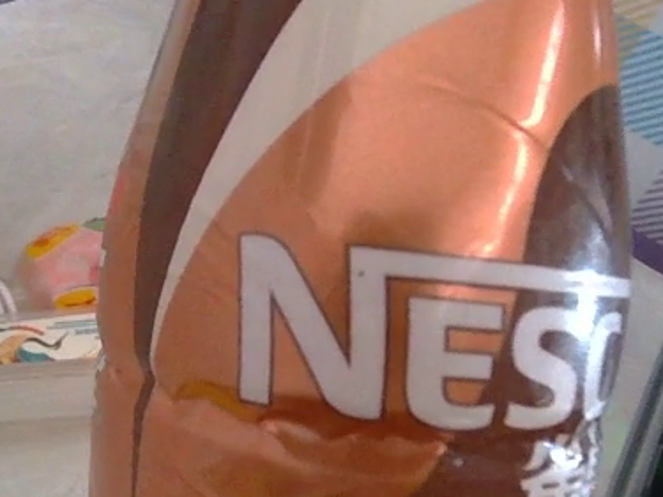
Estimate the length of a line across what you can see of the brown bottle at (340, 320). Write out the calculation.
True span ≈ 4.9 cm
Opposite edges: (102, 307), (619, 337)
Apparent span = √((619 - 102)² + (337 - 307)²) = 518 px
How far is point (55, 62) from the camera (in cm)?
65.1
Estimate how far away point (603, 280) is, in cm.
6.2
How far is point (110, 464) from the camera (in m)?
0.07
